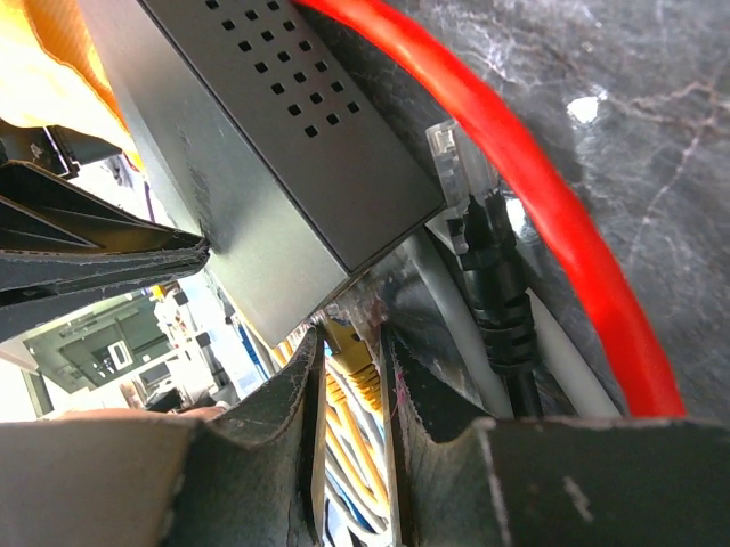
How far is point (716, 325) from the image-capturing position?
0.061 meters

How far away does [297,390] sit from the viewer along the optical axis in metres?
0.090

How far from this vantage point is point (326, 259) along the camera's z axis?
0.086m

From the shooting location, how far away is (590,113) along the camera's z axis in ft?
0.206

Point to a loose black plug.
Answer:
(491, 275)

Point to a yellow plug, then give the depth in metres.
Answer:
(356, 377), 0.143 metres

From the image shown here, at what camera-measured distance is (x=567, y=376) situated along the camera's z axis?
0.083 metres

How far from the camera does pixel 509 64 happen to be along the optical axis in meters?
0.070

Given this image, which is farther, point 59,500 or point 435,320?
point 435,320

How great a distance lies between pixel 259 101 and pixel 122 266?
107 mm

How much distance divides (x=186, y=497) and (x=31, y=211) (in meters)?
0.166

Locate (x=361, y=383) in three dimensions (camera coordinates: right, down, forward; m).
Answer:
(-0.001, 0.035, 0.143)

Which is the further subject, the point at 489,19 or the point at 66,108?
the point at 66,108

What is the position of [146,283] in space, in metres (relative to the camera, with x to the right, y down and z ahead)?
(-0.083, 0.003, 0.170)

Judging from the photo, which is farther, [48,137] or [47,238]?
[48,137]

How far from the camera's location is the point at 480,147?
0.061m

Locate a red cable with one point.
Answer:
[548, 228]

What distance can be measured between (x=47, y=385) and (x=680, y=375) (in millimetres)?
4832

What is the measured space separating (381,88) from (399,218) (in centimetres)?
3.3

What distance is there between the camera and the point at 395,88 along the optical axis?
0.096m
